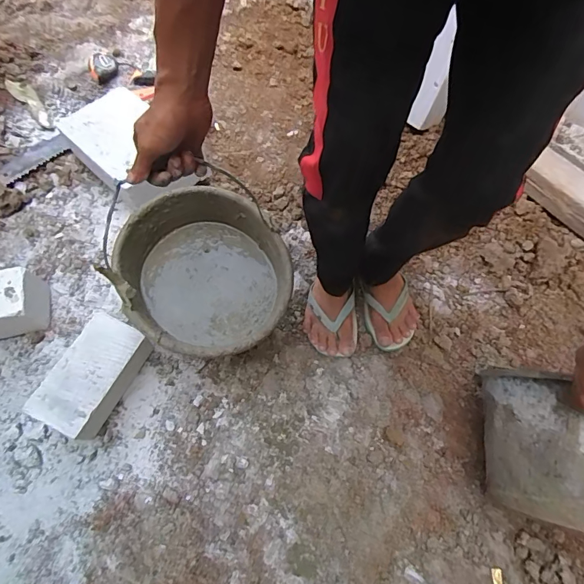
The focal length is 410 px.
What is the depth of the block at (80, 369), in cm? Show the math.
Edges: (126, 323), (54, 429)
True span ≈ 22.9 cm
Apparent span = √((126 - 54)² + (429 - 323)²) = 128 px
Depth = focal length × true span / apparent span = 410 × 22.9 / 128 = 73.4 cm
